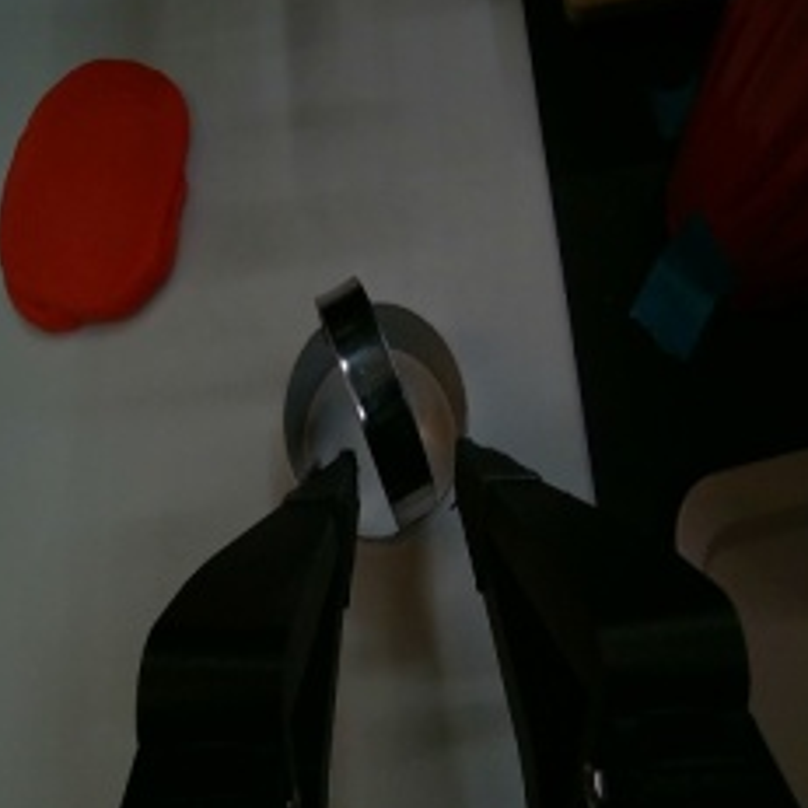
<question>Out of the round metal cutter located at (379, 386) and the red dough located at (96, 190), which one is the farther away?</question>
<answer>I'd go with the red dough.</answer>
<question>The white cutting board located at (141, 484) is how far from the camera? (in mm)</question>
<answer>195 mm.</answer>
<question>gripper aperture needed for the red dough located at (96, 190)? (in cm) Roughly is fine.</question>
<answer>7 cm, roughly.</answer>
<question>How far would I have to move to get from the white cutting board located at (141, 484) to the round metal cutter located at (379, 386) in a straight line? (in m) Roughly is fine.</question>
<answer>Straight line: 0.11 m.</answer>
